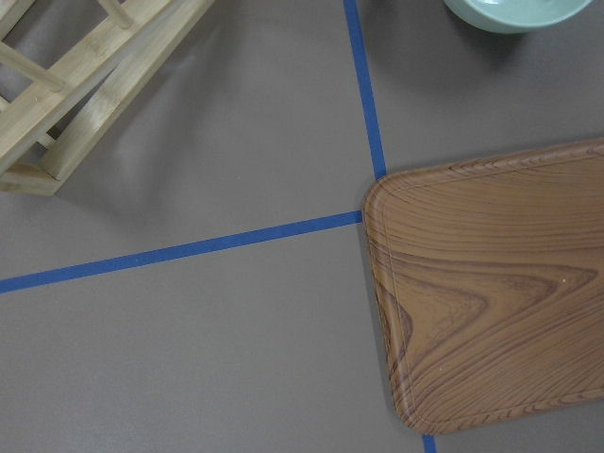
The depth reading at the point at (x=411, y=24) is 35 centimetres.
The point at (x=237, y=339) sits 36 centimetres from the camera.
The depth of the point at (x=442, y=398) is 36 centimetres.
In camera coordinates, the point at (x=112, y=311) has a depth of 35 centimetres.
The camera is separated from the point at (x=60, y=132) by 34 centimetres.
